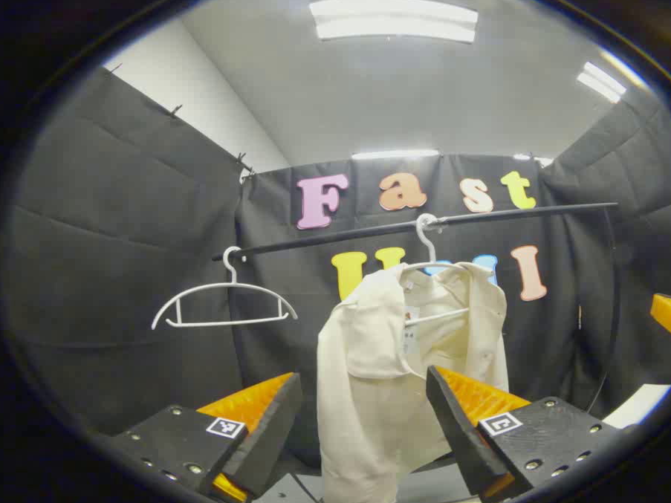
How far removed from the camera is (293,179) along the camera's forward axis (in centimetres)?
132.2

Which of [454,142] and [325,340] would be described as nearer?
[325,340]

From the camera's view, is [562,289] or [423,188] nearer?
[562,289]

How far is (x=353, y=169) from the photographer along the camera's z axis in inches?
49.77

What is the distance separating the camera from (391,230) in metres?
0.430

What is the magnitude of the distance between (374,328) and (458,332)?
0.771ft

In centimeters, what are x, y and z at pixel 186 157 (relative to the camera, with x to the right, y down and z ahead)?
(-77.1, -53.4, 94.3)

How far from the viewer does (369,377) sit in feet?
0.860

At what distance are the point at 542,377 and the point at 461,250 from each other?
0.783 m

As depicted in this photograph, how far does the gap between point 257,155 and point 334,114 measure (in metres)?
0.982

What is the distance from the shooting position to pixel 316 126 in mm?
2403

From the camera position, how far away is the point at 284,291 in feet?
3.413

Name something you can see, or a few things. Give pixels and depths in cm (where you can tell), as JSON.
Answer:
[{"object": "empty white hanger", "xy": [223, 304]}, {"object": "cream shirt", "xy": [390, 371], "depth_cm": 26.0}, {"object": "black rail", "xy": [380, 230], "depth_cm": 43.5}]

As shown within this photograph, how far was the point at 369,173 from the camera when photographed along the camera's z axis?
1230 millimetres

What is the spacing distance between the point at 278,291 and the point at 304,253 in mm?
232

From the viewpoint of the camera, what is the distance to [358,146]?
104.90 inches

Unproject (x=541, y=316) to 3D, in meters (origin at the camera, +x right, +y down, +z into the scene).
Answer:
(0.856, 0.313, 0.683)

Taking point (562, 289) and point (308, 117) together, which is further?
point (308, 117)
